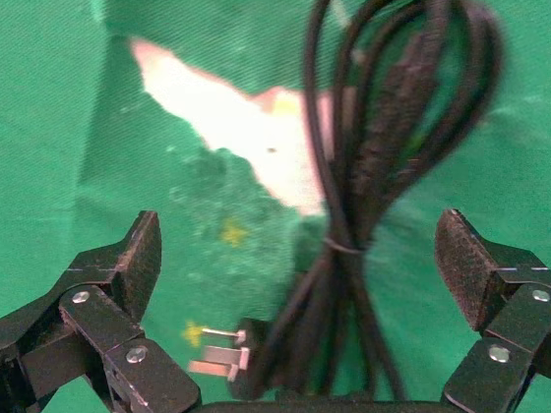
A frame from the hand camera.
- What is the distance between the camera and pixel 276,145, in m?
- approximately 0.189 m
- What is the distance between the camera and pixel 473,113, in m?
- approximately 0.162 m
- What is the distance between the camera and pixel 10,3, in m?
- approximately 0.198 m
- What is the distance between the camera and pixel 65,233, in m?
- approximately 0.222 m
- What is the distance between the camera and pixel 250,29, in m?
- approximately 0.179 m
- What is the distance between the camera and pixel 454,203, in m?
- approximately 0.182 m
